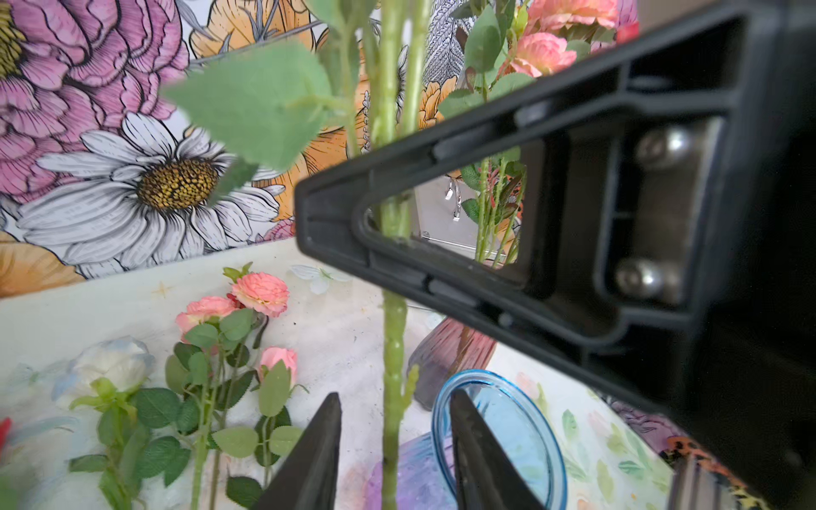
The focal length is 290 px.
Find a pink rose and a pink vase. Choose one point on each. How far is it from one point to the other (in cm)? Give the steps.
Pink rose: pixel (262, 291), depth ≈ 39.8 cm
Pink vase: pixel (454, 349), depth ≈ 38.7 cm
Offset across the image ≈ 27.6 cm
Depth offset = 39.8 - 38.7 = 1.1 cm
Total distance = √(offset across the image² + depth offset²) = √(27.6² + 1.1²) = 27.6 cm
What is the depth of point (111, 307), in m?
0.409
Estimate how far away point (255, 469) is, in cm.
32.6
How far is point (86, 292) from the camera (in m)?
0.415
